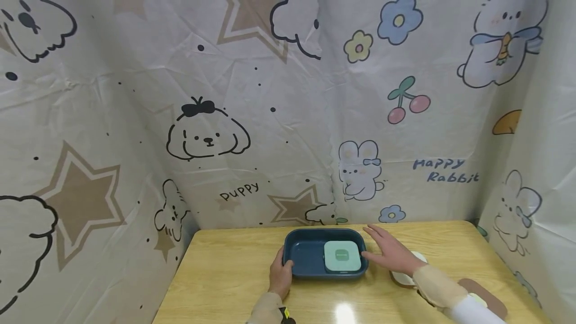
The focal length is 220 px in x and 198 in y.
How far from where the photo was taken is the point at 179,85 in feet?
1.75

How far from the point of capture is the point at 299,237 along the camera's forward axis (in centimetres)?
74.7

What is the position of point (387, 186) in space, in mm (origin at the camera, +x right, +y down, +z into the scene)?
(316, 91, 746)

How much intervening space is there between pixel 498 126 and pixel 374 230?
466mm

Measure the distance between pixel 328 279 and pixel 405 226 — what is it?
1.142ft

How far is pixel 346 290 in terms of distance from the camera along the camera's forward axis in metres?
0.63

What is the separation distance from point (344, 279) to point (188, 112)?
674 mm

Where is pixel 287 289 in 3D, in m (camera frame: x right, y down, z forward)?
(-0.015, 0.372, 0.589)

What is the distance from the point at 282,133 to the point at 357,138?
0.22m

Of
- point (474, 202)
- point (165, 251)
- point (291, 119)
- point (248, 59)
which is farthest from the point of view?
point (474, 202)

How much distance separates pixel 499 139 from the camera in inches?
25.38

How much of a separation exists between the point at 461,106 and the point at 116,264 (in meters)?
0.94

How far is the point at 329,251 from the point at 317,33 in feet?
2.18

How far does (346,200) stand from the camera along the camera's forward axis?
2.494 feet

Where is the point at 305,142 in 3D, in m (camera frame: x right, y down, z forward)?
(0.034, -0.061, 0.620)

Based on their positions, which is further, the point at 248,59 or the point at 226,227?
the point at 226,227

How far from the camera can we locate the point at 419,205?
2.552 feet

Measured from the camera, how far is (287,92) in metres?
0.55

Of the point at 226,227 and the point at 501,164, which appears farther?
the point at 226,227

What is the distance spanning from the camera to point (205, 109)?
57.8 cm

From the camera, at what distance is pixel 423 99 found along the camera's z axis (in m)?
0.58

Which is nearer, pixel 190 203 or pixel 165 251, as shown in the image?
pixel 165 251

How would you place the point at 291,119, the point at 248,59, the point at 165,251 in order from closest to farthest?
the point at 248,59 → the point at 291,119 → the point at 165,251
